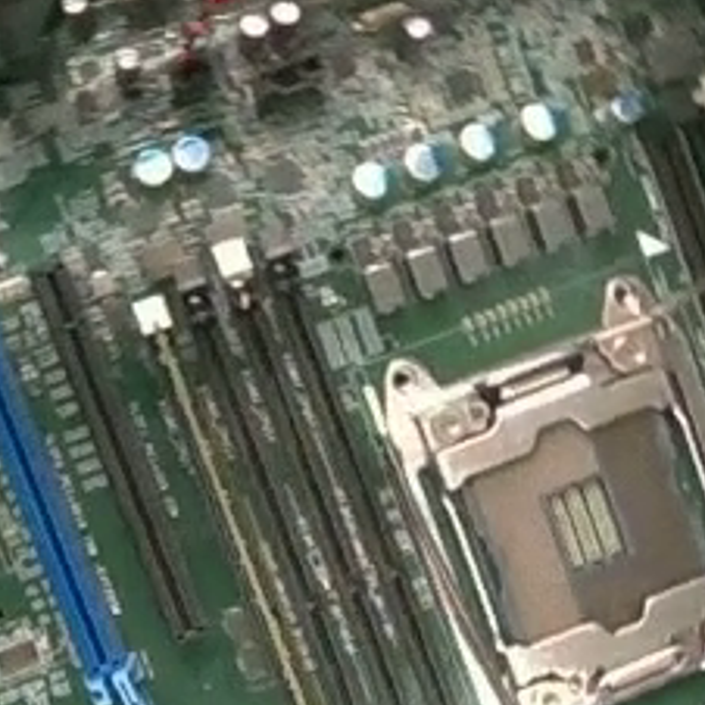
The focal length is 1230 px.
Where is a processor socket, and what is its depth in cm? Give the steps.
Position in the image: (588, 525)
Edge pixels: (528, 364), (647, 692)
Apparent span = √((647 − 528)² + (692 − 364)²) = 349 px
True span ≈ 8.3 cm
Distance = focal length × true span ÷ apparent span = 1230 × 8.3 ÷ 349 = 29.3 cm
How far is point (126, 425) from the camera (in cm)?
27.6
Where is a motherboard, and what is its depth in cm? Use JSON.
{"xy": [366, 385], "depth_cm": 28.7}
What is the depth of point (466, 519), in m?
0.286
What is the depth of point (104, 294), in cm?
27.9
